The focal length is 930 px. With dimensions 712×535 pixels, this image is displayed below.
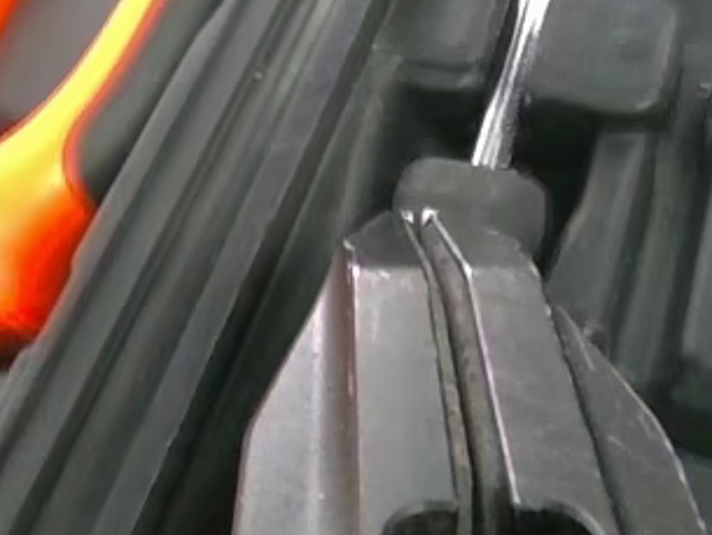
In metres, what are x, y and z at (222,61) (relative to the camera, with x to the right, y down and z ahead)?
(-0.017, -0.026, 0.116)

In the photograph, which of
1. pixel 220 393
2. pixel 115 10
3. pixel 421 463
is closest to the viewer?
pixel 421 463

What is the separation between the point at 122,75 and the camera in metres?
0.117

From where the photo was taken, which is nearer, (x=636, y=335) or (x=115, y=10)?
(x=636, y=335)

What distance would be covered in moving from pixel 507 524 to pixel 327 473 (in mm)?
12

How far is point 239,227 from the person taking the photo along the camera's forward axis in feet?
0.349

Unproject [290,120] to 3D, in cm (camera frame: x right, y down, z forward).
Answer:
(-0.8, -1.8, 11.2)

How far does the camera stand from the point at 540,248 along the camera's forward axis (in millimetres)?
111

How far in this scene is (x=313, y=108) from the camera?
4.41 inches

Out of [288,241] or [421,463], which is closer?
[421,463]

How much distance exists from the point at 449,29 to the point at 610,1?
0.021 metres

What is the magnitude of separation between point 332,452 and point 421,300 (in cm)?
1.7

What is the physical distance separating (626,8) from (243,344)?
6.4cm

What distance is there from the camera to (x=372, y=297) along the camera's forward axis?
0.251ft

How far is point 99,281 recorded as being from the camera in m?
0.105

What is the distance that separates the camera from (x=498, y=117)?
0.118 m

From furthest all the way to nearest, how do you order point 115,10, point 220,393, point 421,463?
point 115,10
point 220,393
point 421,463

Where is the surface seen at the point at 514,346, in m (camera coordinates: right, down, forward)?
(0.012, 0.006, 0.070)

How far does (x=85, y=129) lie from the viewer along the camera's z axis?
11.5 cm

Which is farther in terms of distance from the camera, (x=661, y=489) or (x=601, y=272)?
(x=601, y=272)

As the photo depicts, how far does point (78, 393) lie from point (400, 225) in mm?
39

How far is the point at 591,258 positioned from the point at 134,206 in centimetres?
5.3

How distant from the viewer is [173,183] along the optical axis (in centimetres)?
10.9
